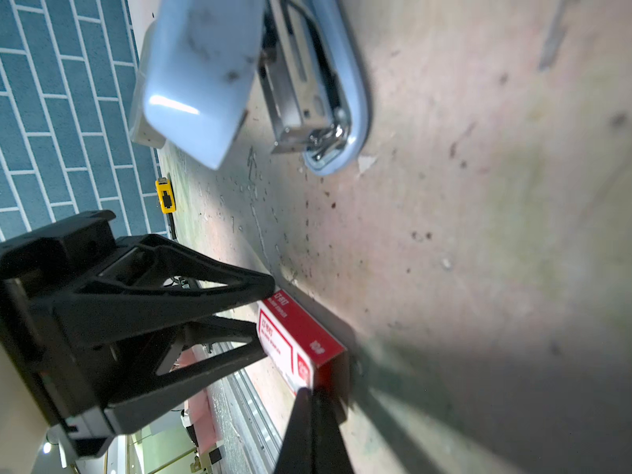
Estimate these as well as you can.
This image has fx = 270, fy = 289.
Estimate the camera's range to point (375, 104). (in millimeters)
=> ~67 mm.
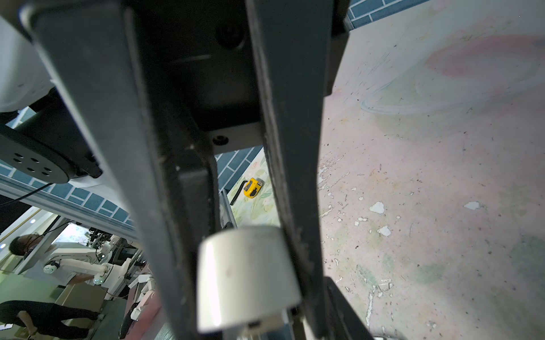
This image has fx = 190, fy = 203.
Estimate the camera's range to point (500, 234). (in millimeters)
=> ~189 mm.
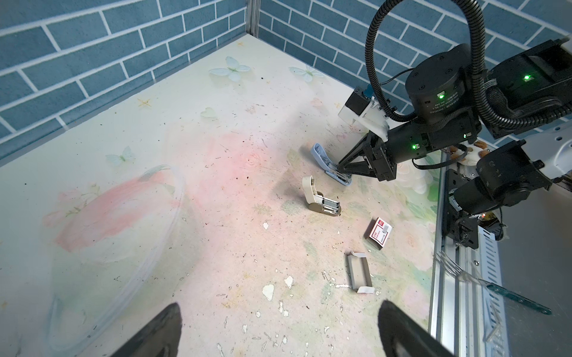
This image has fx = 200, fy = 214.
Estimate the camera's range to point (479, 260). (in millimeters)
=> ~403 mm.
